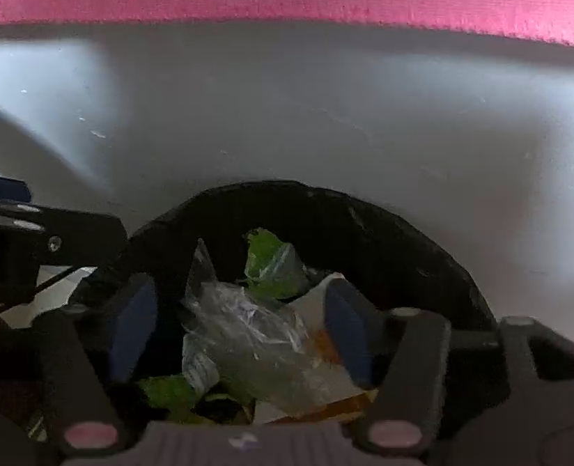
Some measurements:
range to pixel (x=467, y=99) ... 241 millimeters.
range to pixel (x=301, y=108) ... 284 millimeters.
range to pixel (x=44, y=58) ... 313 millimeters.
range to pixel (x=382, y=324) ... 98 millimeters.
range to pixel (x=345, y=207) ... 346 millimeters.
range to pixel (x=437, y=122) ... 261 millimeters.
